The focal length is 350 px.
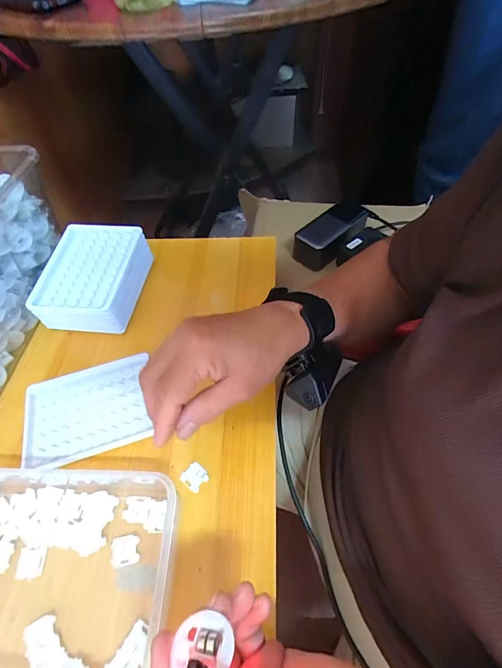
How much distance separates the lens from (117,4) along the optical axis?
0.39m

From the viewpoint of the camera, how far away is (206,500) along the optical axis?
30.0cm

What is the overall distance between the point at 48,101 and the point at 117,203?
0.46 meters

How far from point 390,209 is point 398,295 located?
379mm

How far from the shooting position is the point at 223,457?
322 mm

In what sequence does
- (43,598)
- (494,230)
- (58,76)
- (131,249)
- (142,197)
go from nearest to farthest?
(494,230) < (43,598) < (131,249) < (58,76) < (142,197)

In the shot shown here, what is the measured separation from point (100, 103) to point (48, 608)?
4.284ft

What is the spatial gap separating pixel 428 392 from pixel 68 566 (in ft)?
0.98

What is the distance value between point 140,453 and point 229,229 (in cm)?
101.1

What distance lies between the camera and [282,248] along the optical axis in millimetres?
558

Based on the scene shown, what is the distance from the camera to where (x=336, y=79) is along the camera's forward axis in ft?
2.27

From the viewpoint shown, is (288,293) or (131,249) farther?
(131,249)

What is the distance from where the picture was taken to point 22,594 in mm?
264

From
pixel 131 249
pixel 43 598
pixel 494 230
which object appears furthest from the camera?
pixel 131 249

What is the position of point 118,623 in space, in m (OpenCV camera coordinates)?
(-0.097, 0.212, 0.252)

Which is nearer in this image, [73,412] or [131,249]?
[73,412]

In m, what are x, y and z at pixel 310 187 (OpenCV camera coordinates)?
(0.226, -0.554, 1.302)

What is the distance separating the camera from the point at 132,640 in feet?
0.80

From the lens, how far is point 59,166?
1.39 meters

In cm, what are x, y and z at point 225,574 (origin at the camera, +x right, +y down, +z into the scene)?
(-2.0, 18.7, 26.8)

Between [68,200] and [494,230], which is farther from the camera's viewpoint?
[68,200]

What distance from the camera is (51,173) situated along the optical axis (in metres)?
1.42

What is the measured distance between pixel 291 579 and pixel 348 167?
121.2 centimetres
